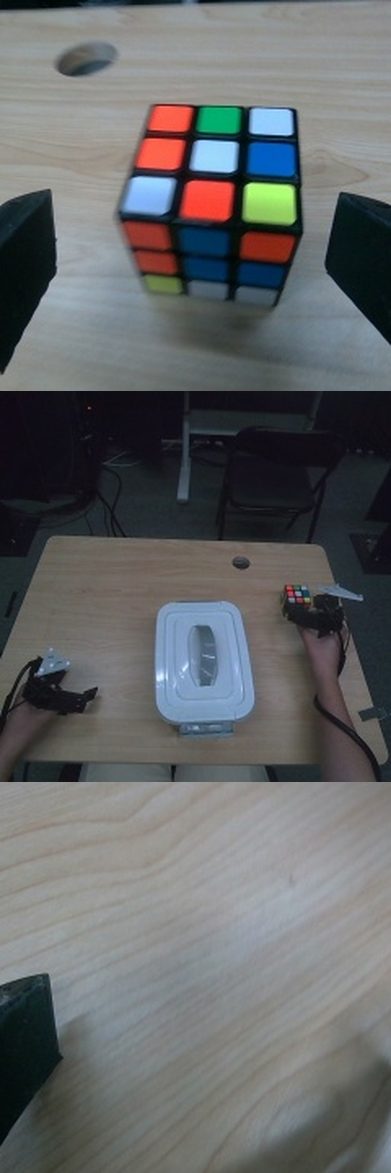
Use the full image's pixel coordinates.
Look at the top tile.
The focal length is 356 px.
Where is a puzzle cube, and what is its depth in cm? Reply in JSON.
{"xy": [211, 202], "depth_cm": 10.8}
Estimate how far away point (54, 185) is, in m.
0.20
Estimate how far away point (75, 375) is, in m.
0.14
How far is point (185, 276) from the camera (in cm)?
13.3
